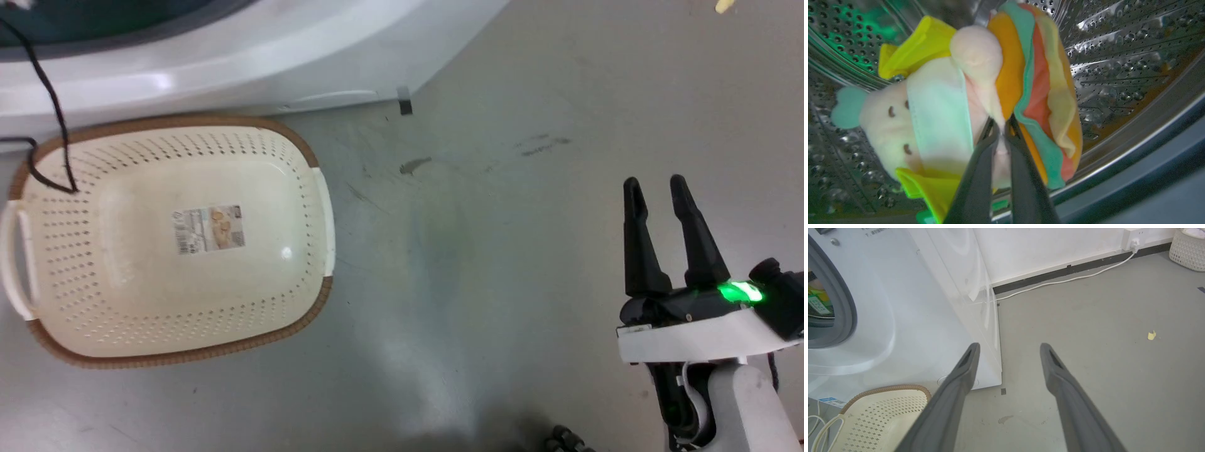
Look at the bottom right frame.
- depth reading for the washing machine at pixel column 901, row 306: 9.0 inches.
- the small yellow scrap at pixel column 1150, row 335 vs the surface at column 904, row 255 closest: The surface at column 904, row 255.
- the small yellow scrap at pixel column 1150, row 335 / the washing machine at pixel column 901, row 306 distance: 26.7 inches.
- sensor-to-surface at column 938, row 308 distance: 9.3 inches.
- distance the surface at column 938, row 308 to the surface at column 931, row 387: 11.4 inches.
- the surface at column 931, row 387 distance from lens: 16.9 inches.
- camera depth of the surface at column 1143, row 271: 25.7 inches.
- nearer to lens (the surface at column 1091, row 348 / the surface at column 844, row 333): The surface at column 844, row 333.
